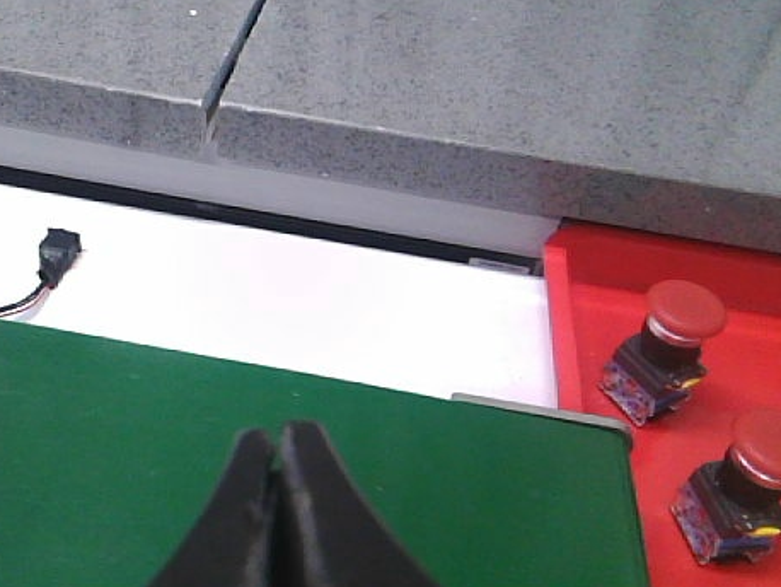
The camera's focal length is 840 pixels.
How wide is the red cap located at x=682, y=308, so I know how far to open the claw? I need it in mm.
~36mm
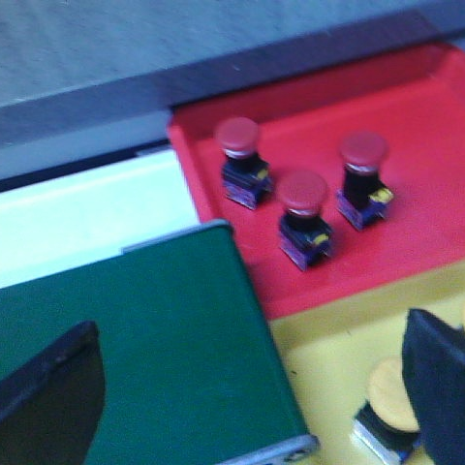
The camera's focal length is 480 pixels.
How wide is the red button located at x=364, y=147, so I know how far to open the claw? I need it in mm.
~35mm
